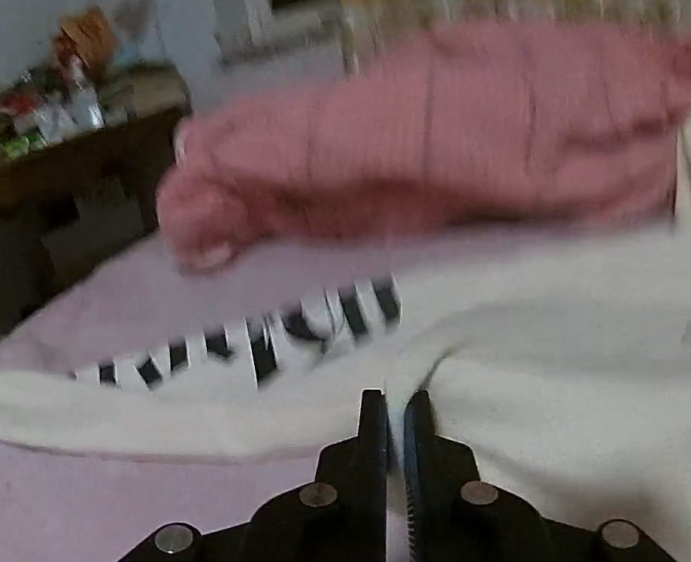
- Does this frame include the cluttered dark wooden table? Write 1 for yes and 0 for no.
- 1
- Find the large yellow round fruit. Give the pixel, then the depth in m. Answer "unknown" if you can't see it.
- unknown
- At which pixel can you see a rolled pink quilt, and how far away, in m? Answer "unknown" if you can't see it.
- (462, 143), 0.424m
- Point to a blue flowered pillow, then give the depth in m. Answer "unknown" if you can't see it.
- unknown
